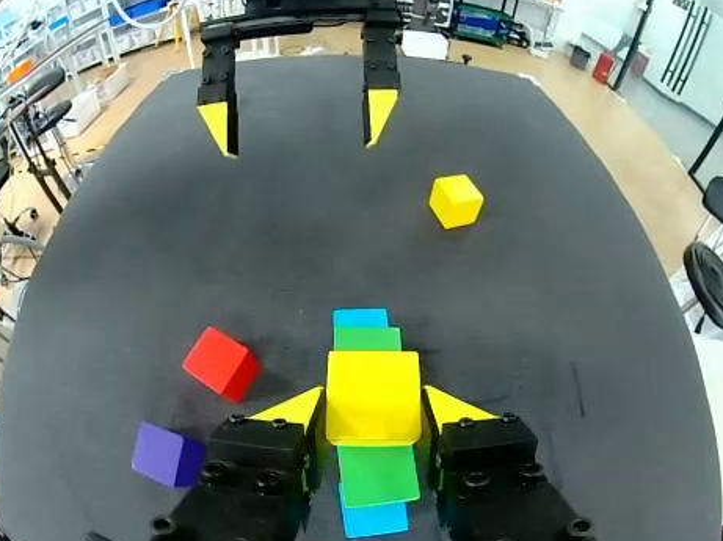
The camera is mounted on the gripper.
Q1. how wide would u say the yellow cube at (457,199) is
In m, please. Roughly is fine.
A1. 0.04 m

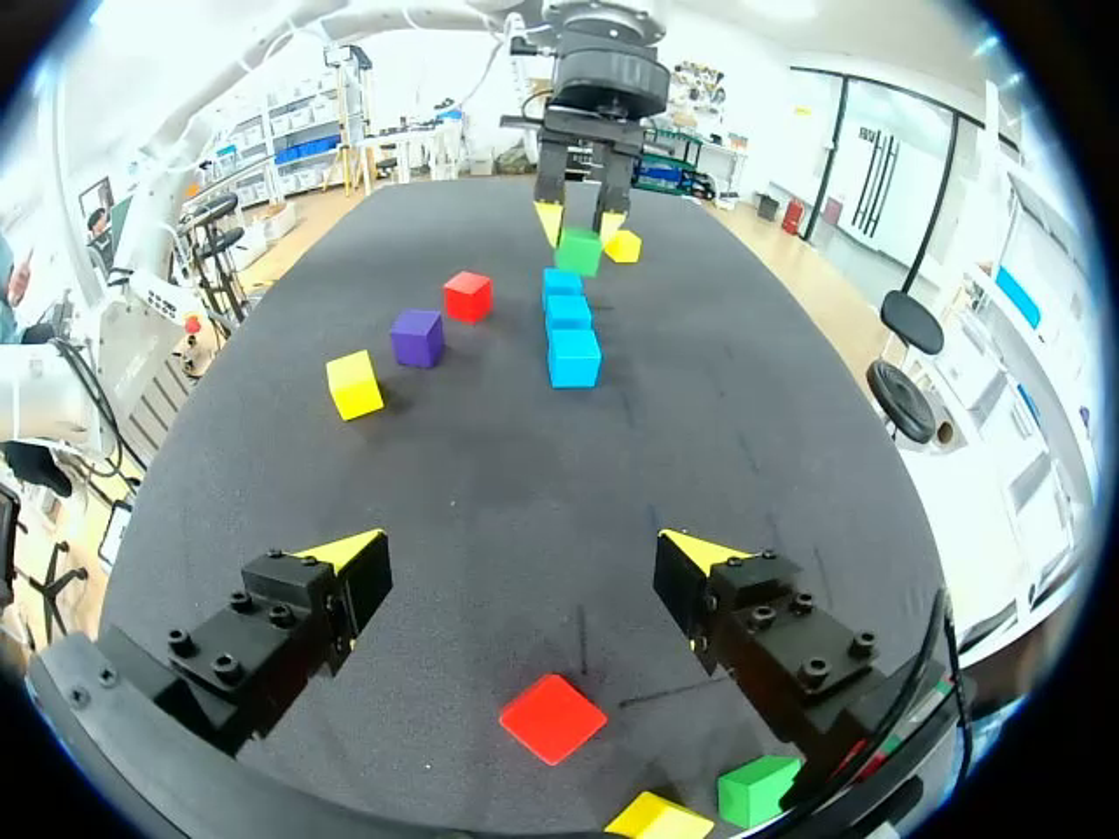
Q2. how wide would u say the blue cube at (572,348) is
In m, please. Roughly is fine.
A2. 0.03 m

